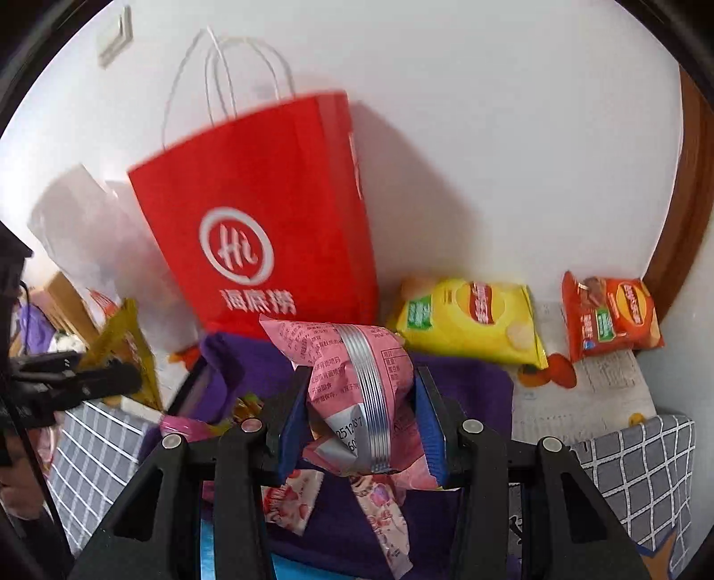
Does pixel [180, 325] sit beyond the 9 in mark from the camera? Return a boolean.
true
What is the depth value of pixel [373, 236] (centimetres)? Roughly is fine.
33
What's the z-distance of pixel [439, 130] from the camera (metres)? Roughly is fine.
0.23
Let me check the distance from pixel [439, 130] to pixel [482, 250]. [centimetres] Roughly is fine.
16
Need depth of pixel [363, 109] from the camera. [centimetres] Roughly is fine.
23
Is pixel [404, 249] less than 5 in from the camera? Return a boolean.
false
